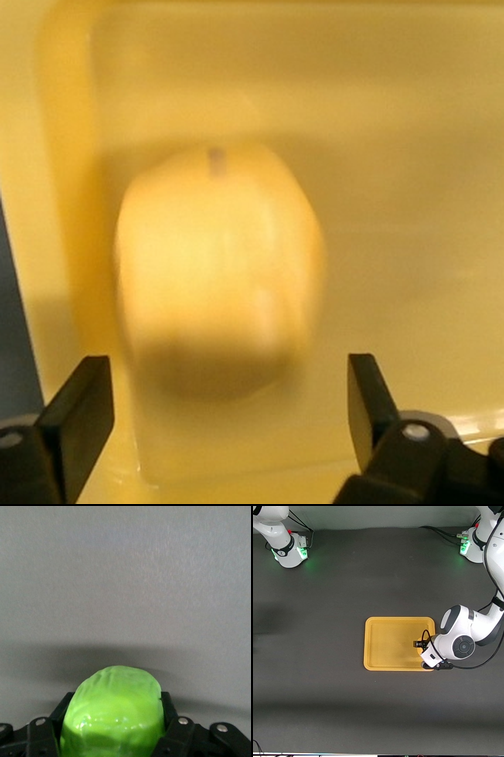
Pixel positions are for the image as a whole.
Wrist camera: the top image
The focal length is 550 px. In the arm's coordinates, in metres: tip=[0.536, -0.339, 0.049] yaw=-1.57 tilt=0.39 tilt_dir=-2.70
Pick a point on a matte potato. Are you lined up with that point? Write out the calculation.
Matte potato: pixel (218, 265)
Where the gripper would land: (227, 383)
Gap right in the image ≈ 0.000 m
Gap up in the image ≈ 0.042 m
Image right, in the arm's axes = (cos(yaw), sin(yaw)) = (cos(-1.57), sin(-1.57)) = (0.001, -1.000)
Image up, in the arm's axes = (-sin(yaw), cos(yaw)) = (1.000, 0.001)
Move = gap right × image right + gap up × image up = 0.000 × (0.001, -1.000) + 0.042 × (1.000, 0.001) = (0.042, 0.000) m
Goal = tip + move = (0.536, -0.339) + (0.042, 0.000) = (0.578, -0.339) m
Length of the move = √(0.042² + 0.000²) = 0.042 m
Lined up (within 0.02 m)? 0.042 ≥ 0.02, so no
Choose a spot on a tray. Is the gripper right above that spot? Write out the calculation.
Tray: pixel (487, 33)
Where the gripper would land: (227, 383)
Gap right in the image ≈ 0.096 m
Gap up in the image ≈ 0.096 m
Image right, in the arm's axes = (cos(yaw), sin(yaw)) = (cos(-1.57), sin(-1.57)) = (0.001, -1.000)
Image up, in the arm's axes = (-sin(yaw), cos(yaw)) = (1.000, 0.001)
Move = gap right × image right + gap up × image up = 0.096 × (0.001, -1.000) + 0.096 × (1.000, 0.001) = (0.096, -0.096) m
Goal = tip + move = (0.536, -0.339) + (0.096, -0.096) = (0.632, -0.435) m
Length of the move = √(0.096² + (-0.096)²) = 0.136 m
Lined up (within 0.02 m)? 0.136 ≥ 0.02, so no
